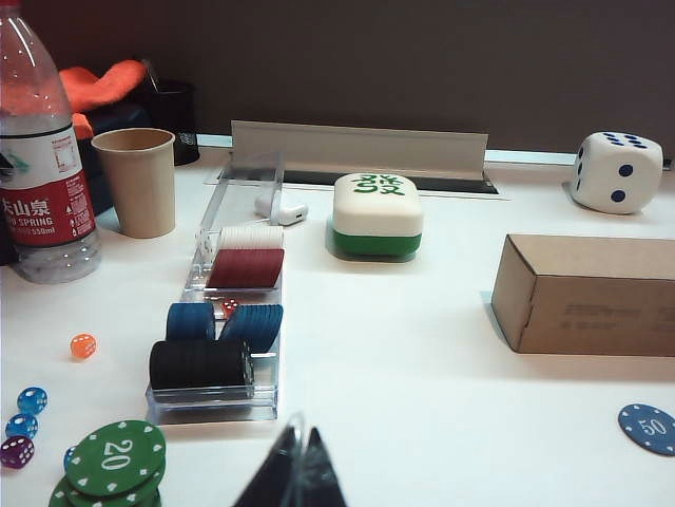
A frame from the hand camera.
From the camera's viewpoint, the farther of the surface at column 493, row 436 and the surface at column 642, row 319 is the surface at column 642, row 319.
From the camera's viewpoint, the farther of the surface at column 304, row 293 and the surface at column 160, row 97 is the surface at column 160, row 97.
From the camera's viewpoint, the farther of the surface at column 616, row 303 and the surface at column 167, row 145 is the surface at column 167, row 145.
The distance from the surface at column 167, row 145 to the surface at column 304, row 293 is 189 millimeters.
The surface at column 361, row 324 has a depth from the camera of 376 millimeters.
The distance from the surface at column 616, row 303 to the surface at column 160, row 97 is 552 millimeters.
